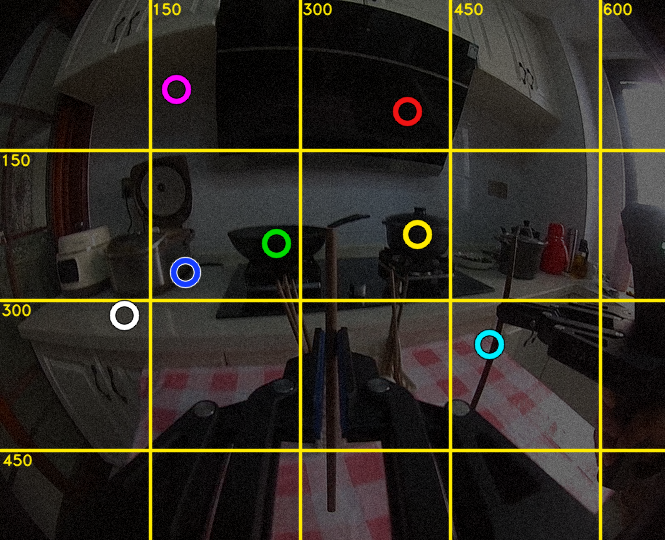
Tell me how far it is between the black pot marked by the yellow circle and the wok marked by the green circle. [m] 0.425
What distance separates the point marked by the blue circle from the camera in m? 0.774
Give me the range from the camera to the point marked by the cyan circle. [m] 0.579
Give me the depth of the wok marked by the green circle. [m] 0.645
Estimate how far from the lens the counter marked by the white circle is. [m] 0.505
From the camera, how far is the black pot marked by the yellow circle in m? 0.756
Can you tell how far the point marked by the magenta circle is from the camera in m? 0.730
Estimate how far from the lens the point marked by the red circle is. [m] 0.781
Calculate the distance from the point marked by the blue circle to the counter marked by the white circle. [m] 0.296
